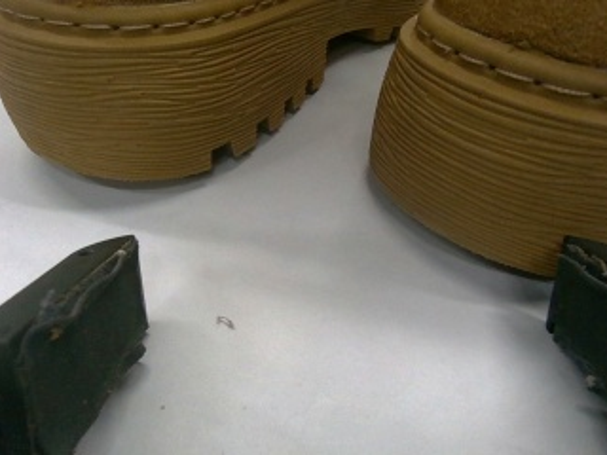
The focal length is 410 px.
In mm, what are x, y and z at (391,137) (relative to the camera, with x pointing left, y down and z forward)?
(-24, -24, 110)

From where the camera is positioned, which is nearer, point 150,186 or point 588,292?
point 588,292

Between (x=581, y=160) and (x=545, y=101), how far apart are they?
0.014m

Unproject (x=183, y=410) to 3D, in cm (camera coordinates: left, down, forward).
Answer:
(2.5, 3.9, 8.6)

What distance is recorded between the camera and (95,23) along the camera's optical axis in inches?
3.91

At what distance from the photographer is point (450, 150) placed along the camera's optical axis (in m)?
0.096

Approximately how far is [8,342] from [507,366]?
0.313 feet

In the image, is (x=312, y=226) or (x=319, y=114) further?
(x=319, y=114)

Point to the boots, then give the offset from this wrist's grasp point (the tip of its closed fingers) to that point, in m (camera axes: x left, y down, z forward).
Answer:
(194,86), offset (0.039, -0.046, -0.002)

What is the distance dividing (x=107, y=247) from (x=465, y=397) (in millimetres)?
80

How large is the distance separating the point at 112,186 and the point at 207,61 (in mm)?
53

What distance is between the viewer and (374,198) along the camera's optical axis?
0.131 meters

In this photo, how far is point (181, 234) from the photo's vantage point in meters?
0.120

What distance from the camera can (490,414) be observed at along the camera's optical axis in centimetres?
8.6

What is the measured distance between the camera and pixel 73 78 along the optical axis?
10.4 centimetres

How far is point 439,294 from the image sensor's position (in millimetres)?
107

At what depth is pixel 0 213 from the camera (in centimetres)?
12.5

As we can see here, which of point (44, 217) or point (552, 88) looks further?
point (44, 217)
